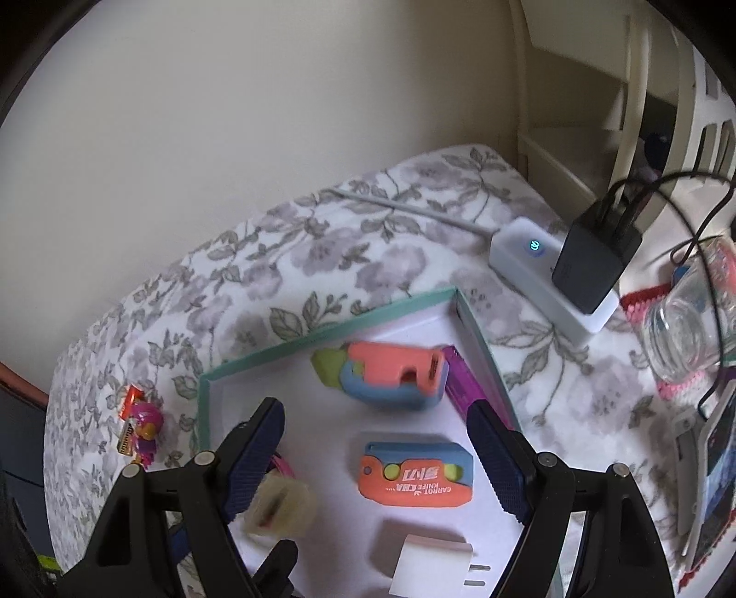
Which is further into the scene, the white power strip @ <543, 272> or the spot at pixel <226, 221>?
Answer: The spot at pixel <226, 221>
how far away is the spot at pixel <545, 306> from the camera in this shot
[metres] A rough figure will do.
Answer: 0.19 meters
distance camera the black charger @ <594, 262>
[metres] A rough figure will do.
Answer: 0.12 meters
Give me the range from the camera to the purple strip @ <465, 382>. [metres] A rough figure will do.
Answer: 0.18 meters
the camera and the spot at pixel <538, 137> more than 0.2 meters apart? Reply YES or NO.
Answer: YES
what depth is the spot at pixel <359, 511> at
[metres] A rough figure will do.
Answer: 0.16 meters
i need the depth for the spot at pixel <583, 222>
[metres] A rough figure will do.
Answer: 0.12 meters
